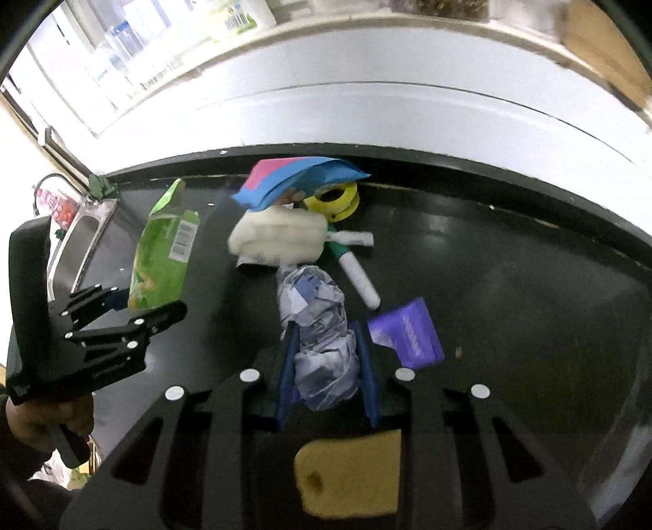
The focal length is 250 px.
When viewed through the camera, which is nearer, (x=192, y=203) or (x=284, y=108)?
(x=284, y=108)

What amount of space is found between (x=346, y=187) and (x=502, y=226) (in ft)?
0.531

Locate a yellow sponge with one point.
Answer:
(350, 477)

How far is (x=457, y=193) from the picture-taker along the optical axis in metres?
0.210

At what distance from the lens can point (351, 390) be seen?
0.102 m

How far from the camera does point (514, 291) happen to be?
172mm

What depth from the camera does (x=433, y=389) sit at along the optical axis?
0.226ft

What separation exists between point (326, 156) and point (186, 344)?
24.8 cm

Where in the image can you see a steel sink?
(77, 245)

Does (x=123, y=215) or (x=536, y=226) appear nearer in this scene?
(x=536, y=226)

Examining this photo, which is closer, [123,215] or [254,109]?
[254,109]

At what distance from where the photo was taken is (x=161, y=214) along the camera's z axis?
17.5 centimetres

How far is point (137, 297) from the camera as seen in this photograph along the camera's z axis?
159mm

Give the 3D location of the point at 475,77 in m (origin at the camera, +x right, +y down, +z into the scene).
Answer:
(0.106, -0.135, 0.115)

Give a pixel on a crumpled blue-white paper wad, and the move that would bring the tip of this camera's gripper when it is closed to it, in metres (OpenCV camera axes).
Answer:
(322, 335), offset (-0.003, -0.005, -0.015)

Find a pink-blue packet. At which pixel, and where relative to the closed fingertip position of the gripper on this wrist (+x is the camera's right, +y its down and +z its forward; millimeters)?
[292, 179], offset (-26, -101, 45)

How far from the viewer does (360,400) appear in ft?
0.563

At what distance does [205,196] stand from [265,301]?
20.3 centimetres

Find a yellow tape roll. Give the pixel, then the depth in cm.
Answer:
(340, 202), 22.9 cm

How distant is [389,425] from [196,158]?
393 millimetres

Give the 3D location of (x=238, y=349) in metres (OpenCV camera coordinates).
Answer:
(-0.082, 0.077, 0.214)

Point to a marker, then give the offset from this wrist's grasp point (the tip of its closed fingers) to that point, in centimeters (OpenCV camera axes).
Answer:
(359, 277), offset (2.5, -2.8, 7.5)

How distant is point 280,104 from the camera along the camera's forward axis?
0.205m
